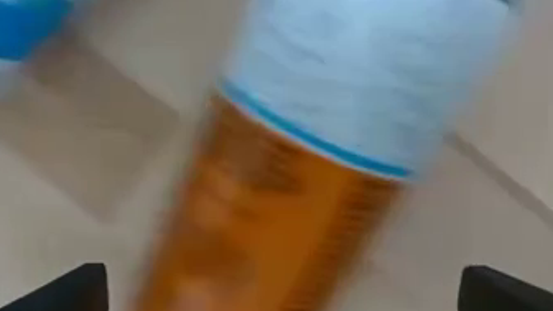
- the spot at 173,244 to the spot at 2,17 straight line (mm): 57
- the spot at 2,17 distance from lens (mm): 104
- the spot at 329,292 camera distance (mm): 110
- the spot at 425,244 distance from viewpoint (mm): 146
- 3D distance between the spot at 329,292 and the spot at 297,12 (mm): 56
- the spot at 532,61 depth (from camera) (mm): 129
